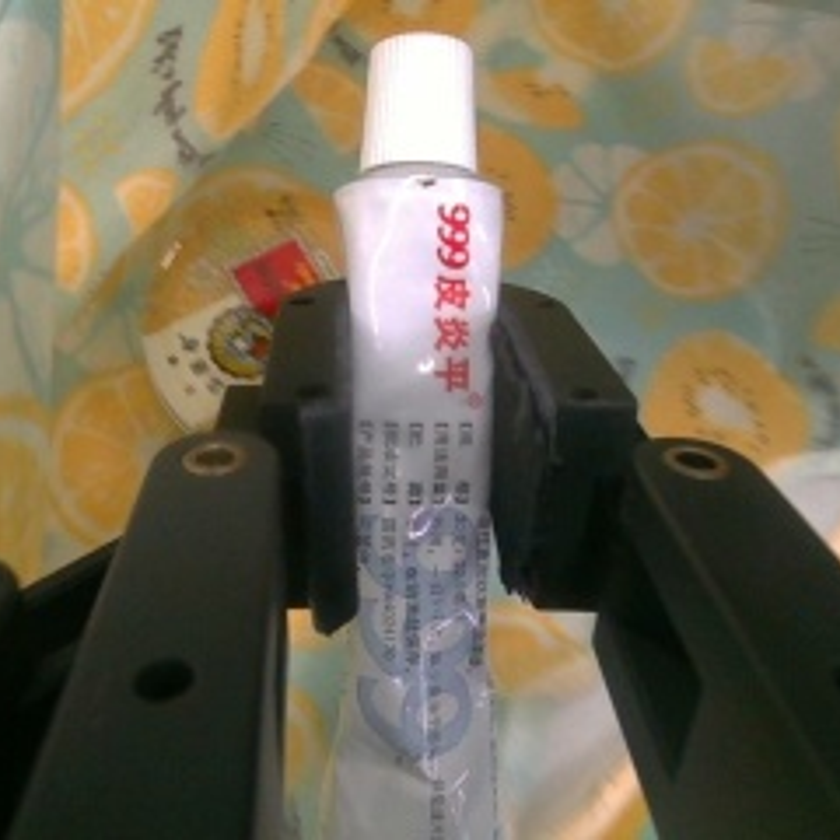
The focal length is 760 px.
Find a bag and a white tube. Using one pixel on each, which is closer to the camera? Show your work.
Bag: pixel (761, 211), depth ≈ 21.8 cm
White tube: pixel (421, 264), depth ≈ 8.3 cm
Comparison: 8.3 < 21.8
Answer: white tube
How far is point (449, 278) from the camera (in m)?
0.083
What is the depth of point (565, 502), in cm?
8.2
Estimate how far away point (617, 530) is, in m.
0.083
